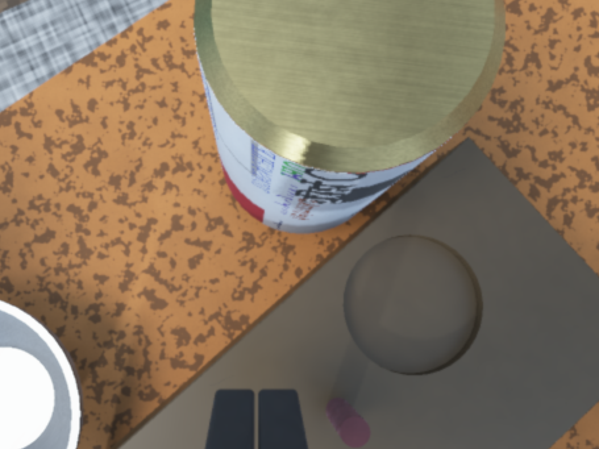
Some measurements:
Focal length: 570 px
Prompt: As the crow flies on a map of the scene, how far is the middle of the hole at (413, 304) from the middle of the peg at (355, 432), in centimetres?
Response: 4.2

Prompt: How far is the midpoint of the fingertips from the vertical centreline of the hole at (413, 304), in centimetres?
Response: 6.0

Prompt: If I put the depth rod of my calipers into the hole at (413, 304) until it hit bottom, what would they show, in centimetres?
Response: 0.6

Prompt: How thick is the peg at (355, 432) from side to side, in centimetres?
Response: 0.8

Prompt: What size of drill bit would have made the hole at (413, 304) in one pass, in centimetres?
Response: 4.6

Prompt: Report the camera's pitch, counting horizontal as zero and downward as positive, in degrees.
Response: 81

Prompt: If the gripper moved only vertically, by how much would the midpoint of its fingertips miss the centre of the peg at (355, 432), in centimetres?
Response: 2.7

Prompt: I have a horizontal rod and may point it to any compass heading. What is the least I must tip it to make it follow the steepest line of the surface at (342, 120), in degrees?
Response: 0

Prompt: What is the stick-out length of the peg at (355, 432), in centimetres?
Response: 3.0

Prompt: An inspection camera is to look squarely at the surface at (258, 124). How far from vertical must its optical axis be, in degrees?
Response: 45

